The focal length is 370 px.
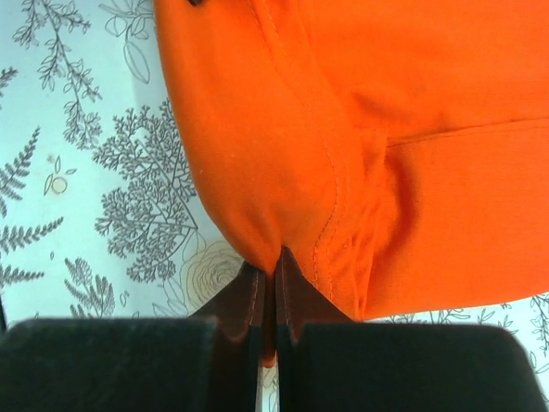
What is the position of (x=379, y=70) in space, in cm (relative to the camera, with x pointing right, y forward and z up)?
(4.6, 15.9, 5.9)

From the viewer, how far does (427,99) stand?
0.159 meters

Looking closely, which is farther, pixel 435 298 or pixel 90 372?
pixel 435 298

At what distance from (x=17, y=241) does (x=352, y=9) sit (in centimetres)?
18.6

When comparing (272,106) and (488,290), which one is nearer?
(272,106)

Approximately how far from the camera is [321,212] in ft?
0.468

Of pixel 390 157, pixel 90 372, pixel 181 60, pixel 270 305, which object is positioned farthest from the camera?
pixel 390 157

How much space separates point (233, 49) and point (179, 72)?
0.023 metres

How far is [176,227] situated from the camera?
172 mm

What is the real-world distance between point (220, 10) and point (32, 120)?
102 mm

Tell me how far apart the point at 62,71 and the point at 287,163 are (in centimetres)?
11.8

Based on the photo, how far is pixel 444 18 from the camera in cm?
15.8

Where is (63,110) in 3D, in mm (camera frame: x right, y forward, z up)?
(-98, 169, 44)

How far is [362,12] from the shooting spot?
0.511ft

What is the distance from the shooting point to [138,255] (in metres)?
0.172

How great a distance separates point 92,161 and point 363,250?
131mm

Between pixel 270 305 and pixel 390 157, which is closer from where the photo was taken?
pixel 270 305

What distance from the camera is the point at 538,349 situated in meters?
0.176

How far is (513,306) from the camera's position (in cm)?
17.5

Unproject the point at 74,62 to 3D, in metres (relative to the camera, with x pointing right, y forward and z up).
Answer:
(-0.093, 0.168, 0.066)

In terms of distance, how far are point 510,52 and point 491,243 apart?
0.279 ft

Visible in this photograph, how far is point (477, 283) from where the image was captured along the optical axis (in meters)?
0.163

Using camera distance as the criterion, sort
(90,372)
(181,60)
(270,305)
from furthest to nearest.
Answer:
(181,60), (270,305), (90,372)
